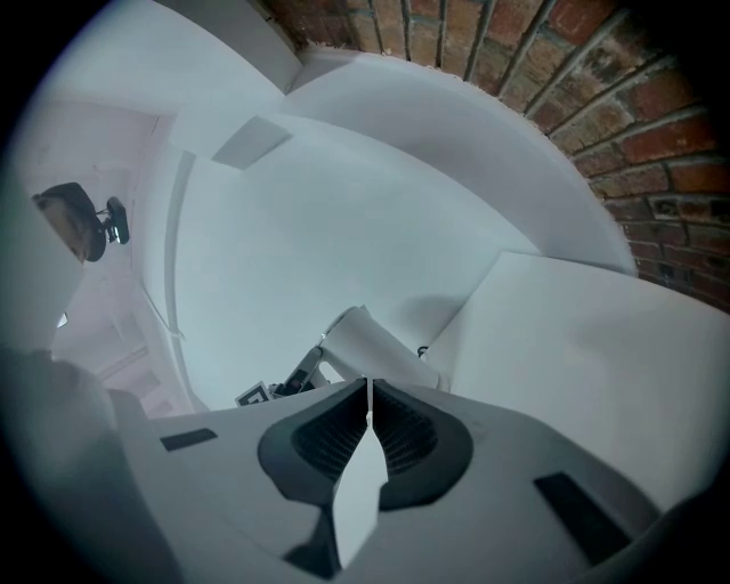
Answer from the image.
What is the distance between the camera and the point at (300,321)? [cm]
55.4 cm.

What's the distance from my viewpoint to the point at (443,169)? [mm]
235 mm.

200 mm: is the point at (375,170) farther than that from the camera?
Yes.

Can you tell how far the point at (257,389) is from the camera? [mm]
238 mm.

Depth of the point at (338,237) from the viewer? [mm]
451 mm.

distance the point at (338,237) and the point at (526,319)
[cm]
45.0 cm.

